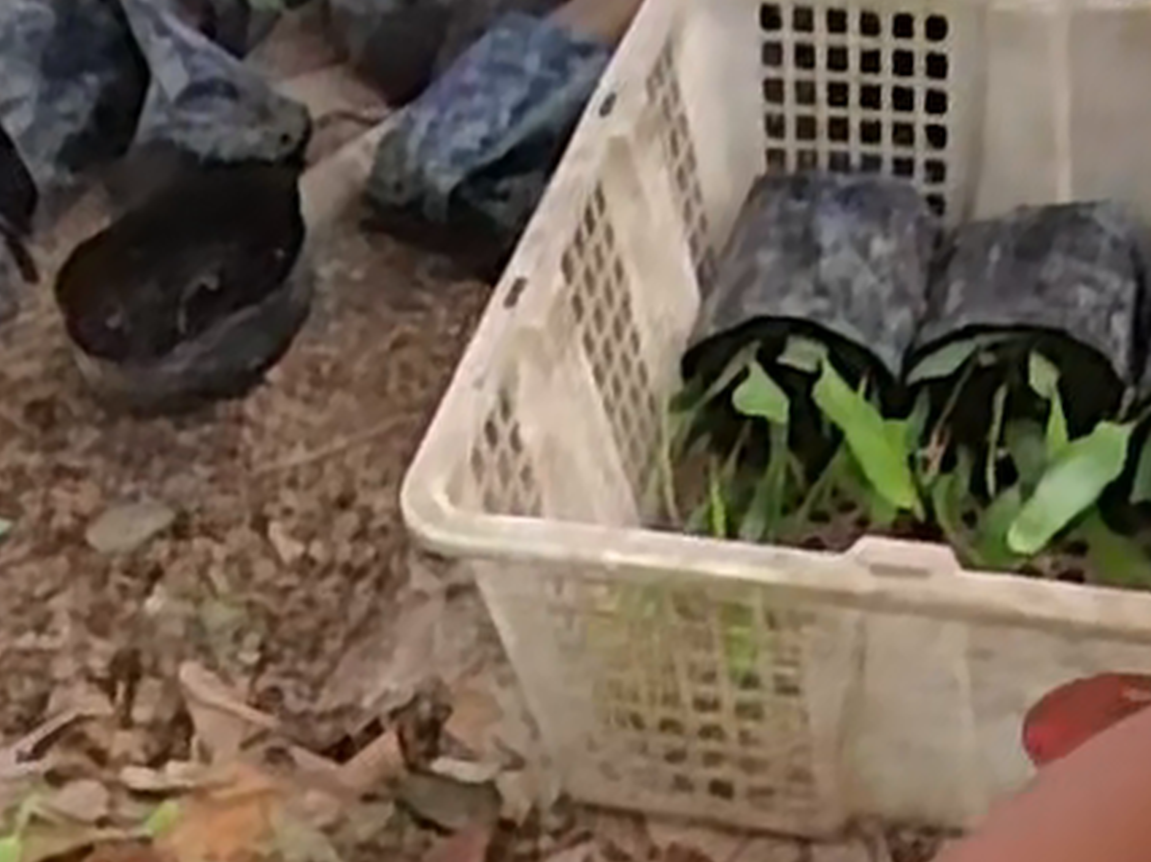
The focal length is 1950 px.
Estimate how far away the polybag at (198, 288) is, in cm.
88.2
